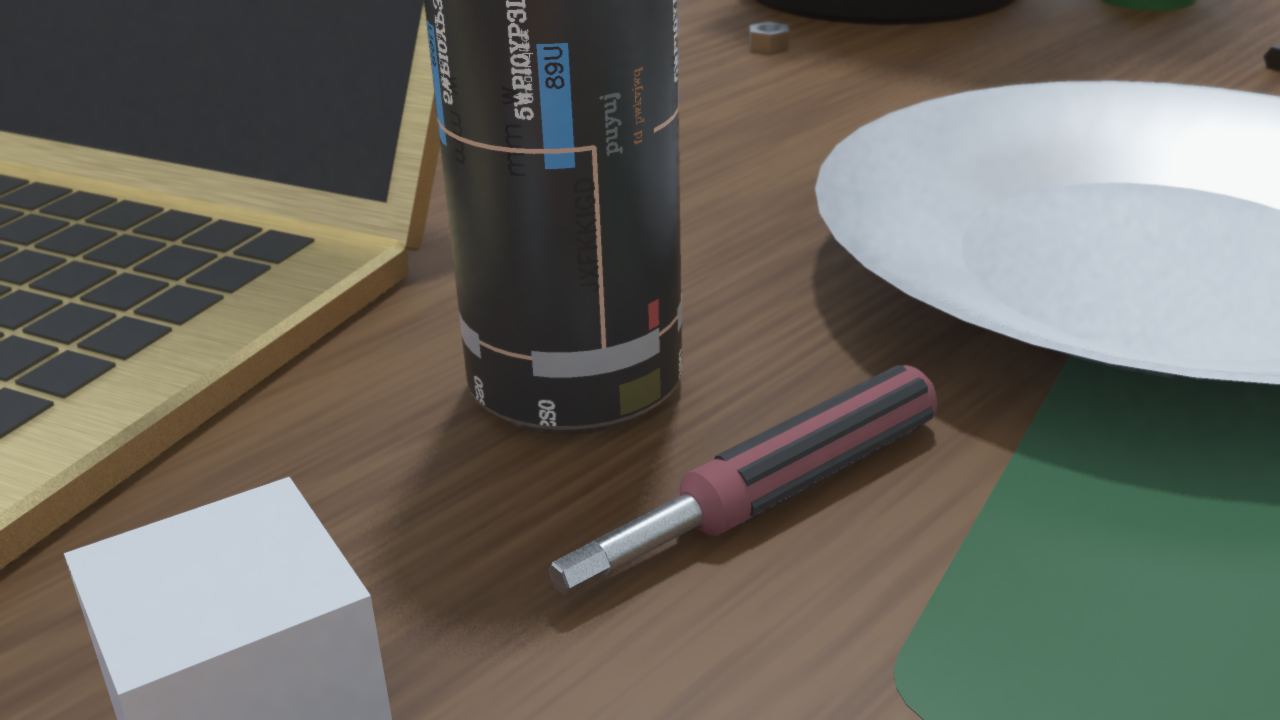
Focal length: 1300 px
From where this photo was taken, how far away is the screwdriver at x=765, y=471? Report lengths in cm. Roughly is fine. Digits only. -> 27
How far is the nut at x=769, y=38 from me, looking through this camera? Report lengths in cm. Roughly is fine. Digits only. -> 55
In this picture, how far from the camera is pixel x=507, y=532? Report lengths in cm. Roughly is fine. Digits only. -> 27
So how far is the nut at x=769, y=38 from the screwdriver at x=765, y=471? Report lengths in cm. Roughly is fine. Digits only. -> 32
Which object lies further away from the lens, pixel x=723, y=545 or pixel x=187, y=266? -> pixel x=187, y=266
Tell me the distance from the viewpoint to pixel x=547, y=164. Report lengths in cm. Roughly is fine. Digits only. -> 27
